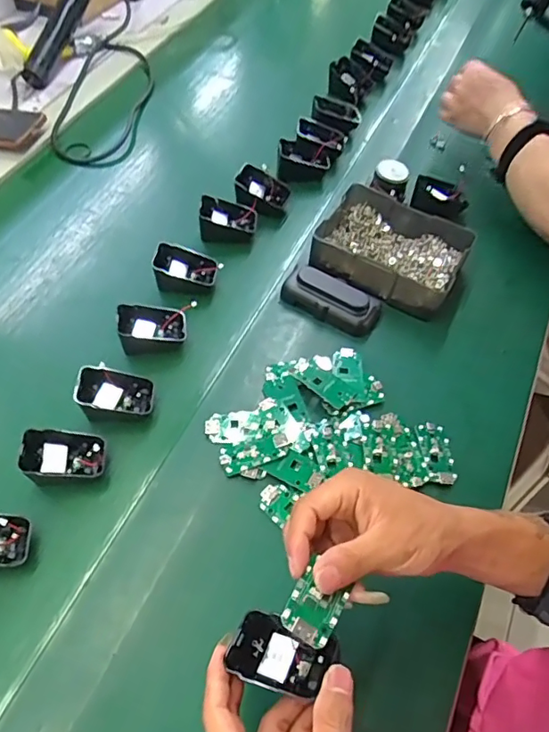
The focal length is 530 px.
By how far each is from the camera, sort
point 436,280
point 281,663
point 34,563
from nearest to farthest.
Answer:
point 281,663 < point 34,563 < point 436,280

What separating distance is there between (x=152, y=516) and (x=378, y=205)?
45.6 cm

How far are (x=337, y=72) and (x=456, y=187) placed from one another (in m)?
0.301

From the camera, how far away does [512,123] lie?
69.1 cm

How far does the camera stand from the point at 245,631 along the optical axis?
12.85 inches

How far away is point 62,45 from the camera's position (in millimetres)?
914

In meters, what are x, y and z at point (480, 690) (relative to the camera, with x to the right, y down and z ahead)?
(0.197, 0.310, 0.468)

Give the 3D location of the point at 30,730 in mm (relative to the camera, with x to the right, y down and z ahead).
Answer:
(-171, 256, 333)

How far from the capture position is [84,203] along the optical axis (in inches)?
27.82

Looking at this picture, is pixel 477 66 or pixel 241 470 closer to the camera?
pixel 241 470

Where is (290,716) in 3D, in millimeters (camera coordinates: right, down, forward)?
(10, 223, 307)

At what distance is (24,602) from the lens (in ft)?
1.324

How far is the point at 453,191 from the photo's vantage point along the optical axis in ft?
2.374

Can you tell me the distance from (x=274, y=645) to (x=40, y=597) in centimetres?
20.7

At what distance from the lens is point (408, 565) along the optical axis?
0.320 meters

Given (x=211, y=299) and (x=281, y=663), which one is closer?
(x=281, y=663)

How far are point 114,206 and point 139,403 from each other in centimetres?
31.0

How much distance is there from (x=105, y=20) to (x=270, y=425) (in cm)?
87.0

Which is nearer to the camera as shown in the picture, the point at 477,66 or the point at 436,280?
the point at 436,280

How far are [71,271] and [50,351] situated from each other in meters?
0.098

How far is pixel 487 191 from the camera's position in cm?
71.1

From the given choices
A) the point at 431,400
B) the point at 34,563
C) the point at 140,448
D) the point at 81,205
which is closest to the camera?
the point at 34,563

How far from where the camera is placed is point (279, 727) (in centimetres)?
30.2
